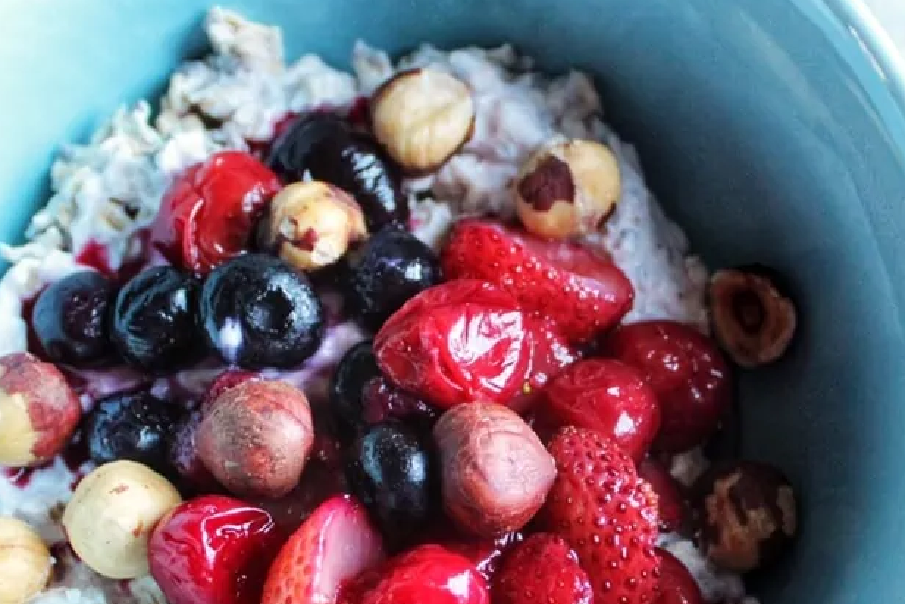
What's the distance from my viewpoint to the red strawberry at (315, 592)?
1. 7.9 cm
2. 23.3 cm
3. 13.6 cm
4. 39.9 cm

2

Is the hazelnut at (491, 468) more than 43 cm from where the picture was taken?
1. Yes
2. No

2

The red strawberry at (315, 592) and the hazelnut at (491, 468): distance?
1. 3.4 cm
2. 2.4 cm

2

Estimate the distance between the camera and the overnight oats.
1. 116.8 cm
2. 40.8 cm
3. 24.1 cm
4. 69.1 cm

3

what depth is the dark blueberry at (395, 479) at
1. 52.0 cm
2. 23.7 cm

2

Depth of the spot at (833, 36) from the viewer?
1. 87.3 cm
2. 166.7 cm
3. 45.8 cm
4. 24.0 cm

4

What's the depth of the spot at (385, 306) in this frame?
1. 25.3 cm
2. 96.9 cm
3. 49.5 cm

1

